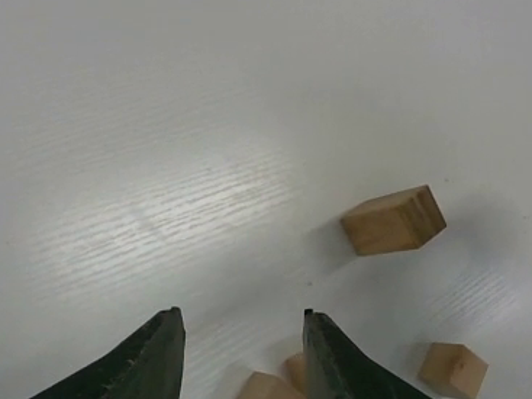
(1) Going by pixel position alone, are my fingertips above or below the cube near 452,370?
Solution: In the picture, the fingertips are above the cube near 452,370.
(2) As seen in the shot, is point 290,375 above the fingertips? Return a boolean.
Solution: False.
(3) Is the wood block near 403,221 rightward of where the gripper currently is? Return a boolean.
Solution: True
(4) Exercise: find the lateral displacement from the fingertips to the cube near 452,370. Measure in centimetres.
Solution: For the cube near 452,370: 13.4 cm to the right.
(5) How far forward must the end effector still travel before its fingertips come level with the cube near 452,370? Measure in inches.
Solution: Something like 4.0 in.
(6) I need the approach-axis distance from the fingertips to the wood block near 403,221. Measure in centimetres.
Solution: The wood block near 403,221 is 14.7 cm ahead.
